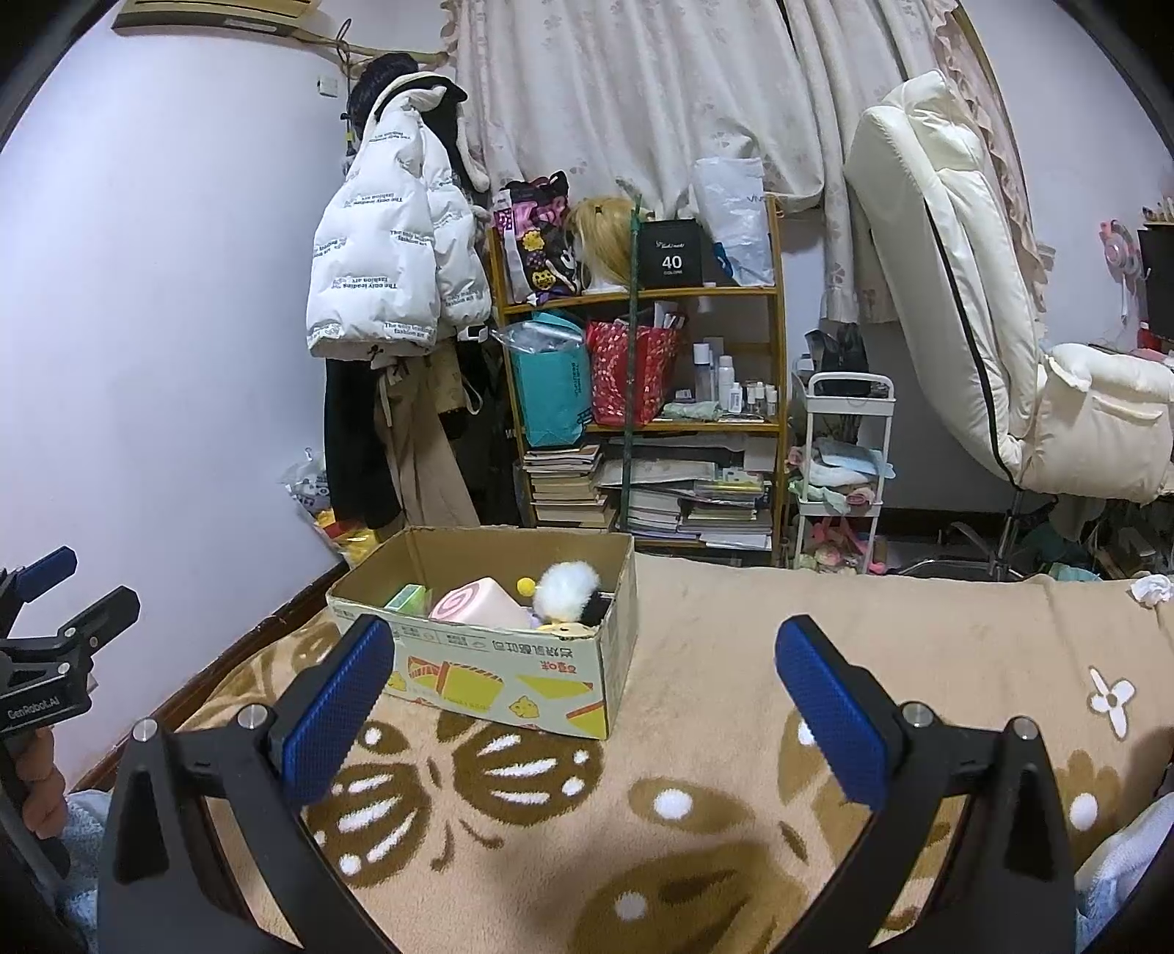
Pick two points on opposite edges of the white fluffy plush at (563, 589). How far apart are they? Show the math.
Real size ≈ 4.3 cm
Opposite edges: (542, 577), (586, 603)
Size in pixels = √((586 - 542)² + (603 - 577)²) = 51 px
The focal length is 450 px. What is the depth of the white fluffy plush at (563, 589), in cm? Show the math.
Depth = focal length · real size / size in pixels = 450 · 4.3 / 51 = 37.9 cm
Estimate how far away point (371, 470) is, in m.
1.07
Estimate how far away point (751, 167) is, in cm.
81.9
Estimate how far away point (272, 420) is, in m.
1.04
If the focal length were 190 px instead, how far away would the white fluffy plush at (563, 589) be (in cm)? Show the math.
Depth = focal length · real size / size in pixels = 190 · 4.3 / 51 = 16.0 cm
